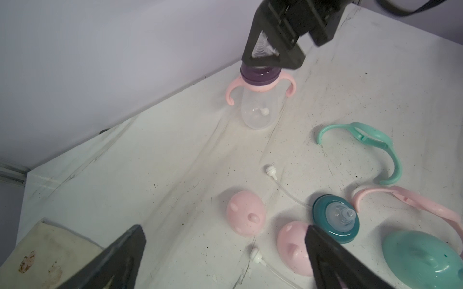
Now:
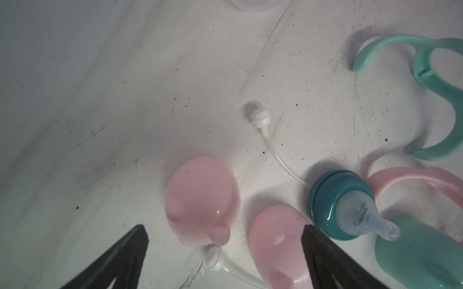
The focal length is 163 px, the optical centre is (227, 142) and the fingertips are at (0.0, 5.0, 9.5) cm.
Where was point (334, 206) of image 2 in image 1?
[324, 213]
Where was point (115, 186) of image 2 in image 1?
[201, 212]
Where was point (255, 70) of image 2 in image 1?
[266, 151]
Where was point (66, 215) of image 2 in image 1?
[177, 228]
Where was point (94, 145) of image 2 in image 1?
[193, 192]
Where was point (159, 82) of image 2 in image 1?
[222, 162]
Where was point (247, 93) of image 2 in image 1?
[263, 161]
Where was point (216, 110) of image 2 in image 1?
[248, 170]
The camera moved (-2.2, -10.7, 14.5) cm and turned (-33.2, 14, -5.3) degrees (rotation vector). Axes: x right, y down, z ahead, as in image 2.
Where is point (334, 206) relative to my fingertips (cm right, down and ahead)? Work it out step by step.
Same point in image 1: (324, 213)
Lens distortion: small
With the camera's turn undone = (324, 213) rotated by (33.2, -14, 5.3) degrees = (269, 118)
Shift in y = 118 - 206 = -88 px
Pixels from centre = 118 - 142 = -24 px
Depth = (focal length · move down - pixels from centre · move ahead) / shift = (163 · (-10.7) - (-24) · 14.5) / (-88) = (-1744.1 - (-348)) / (-88) = -1396.1 / (-88) = 15.9 cm
Right of the camera ≈ 10.5 cm
Down from the camera ≈ 5.8 cm
Offset = (right, down, depth) - fingertips = (10.5, 5.8, 15.9) - (0.0, 5.0, 9.5) = (10.5, 0.8, 6.4) cm
Would the fingertips close on that exact spot? no
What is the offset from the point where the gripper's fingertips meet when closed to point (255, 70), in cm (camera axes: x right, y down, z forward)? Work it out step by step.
Same point in image 1: (266, 151)
Lens distortion: small
With the camera's turn undone = (266, 151) rotated by (33.2, -14, 5.3) degrees = (231, 51)
Shift in x = 231 - 255 = -24 px
Pixels from centre = 231 - 227 = 4 px
Depth = (focal length · move right - pixels from centre · move ahead) / shift = (163 · (-2.2) - 4 · 14.5) / (-24) = (-358.6 - 58) / (-24) = -416.6 / (-24) = 17.4 cm
Right of the camera ≈ 3.0 cm
Down from the camera ≈ -7.2 cm
Offset = (right, down, depth) - fingertips = (3.0, -7.2, 17.4) - (0.0, 5.0, 9.5) = (3.0, -12.2, 7.9) cm
Would the fingertips close on that exact spot? no
